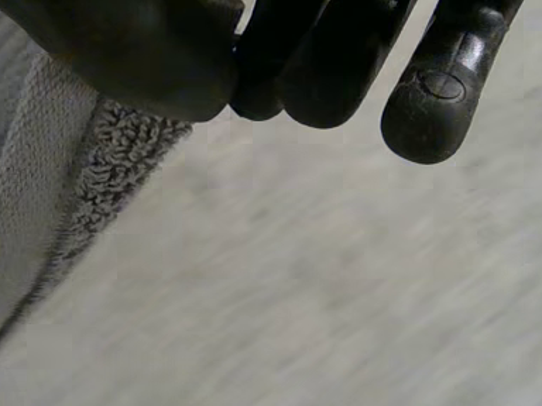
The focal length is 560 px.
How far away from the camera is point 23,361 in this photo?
0.517 meters

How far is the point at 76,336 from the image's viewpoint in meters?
0.532

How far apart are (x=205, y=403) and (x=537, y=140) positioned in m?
0.489

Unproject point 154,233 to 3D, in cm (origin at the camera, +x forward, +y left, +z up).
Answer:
(56.0, 11.8, -3.0)

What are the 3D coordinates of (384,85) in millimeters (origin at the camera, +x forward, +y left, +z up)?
(635, -130, 136)

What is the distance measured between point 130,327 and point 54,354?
73 mm

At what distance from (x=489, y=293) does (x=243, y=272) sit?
28.2 centimetres

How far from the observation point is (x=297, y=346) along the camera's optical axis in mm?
583

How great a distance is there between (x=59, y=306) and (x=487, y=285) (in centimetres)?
45.9

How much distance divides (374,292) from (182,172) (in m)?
0.241

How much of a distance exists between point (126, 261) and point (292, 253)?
0.171 m

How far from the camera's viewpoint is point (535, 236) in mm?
665

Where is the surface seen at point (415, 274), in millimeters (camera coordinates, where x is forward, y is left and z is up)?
(623, -158, -77)

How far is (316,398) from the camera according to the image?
583mm

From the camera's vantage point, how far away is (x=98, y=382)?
0.533 m

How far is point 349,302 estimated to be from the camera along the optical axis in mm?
601

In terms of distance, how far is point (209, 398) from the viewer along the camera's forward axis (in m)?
0.556

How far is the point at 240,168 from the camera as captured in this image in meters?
0.589
